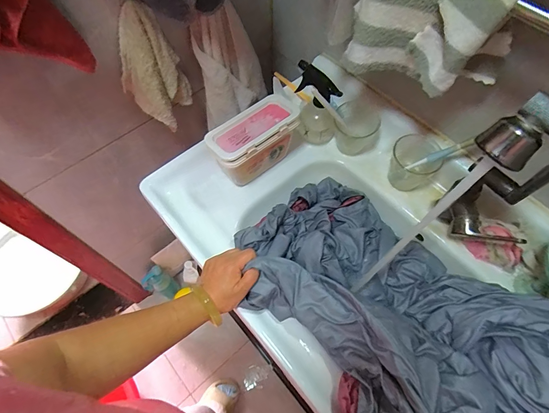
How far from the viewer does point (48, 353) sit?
318 millimetres

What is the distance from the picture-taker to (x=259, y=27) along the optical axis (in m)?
0.74

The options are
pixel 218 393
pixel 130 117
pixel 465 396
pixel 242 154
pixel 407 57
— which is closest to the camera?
pixel 465 396

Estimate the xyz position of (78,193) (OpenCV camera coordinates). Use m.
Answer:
(-0.425, -0.028, 0.719)

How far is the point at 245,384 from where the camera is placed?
1149mm

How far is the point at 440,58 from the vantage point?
1.331 feet

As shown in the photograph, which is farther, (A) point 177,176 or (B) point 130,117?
(B) point 130,117

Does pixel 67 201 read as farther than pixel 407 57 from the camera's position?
Yes

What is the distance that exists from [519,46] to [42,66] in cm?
66.7

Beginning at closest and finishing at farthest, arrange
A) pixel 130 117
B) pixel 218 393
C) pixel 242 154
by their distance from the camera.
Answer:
pixel 242 154 < pixel 130 117 < pixel 218 393

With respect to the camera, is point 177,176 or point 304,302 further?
point 177,176

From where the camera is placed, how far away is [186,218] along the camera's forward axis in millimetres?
607

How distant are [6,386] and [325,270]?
16.37 inches

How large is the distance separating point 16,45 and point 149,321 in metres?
0.40

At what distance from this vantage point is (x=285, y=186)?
65.4 centimetres

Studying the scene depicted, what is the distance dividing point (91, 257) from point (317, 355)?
0.69 metres

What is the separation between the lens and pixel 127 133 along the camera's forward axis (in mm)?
702

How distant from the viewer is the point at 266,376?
1.16m

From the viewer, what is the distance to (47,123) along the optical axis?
0.57m

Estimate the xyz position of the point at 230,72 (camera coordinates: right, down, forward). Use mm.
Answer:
(-91, -276, 684)

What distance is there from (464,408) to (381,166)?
1.328ft

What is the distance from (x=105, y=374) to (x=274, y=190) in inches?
15.57

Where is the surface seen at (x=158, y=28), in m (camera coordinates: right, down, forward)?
(-0.195, -0.299, 0.558)
